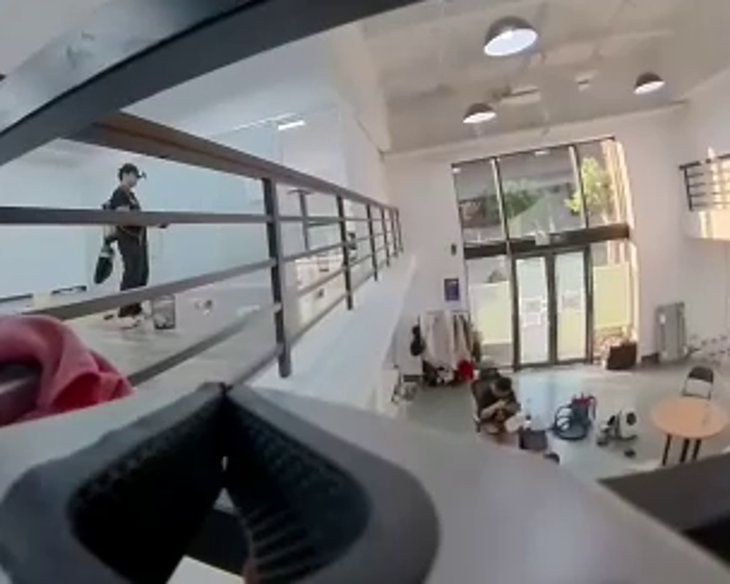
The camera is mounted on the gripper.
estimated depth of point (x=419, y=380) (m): 7.5
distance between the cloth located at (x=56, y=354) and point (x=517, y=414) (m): 5.3
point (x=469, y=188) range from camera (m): 7.0
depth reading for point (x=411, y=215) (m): 7.1
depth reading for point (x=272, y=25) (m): 0.1
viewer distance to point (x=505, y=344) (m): 7.5
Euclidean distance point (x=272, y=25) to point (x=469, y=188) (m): 7.5
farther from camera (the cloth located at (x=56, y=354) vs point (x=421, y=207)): point (x=421, y=207)
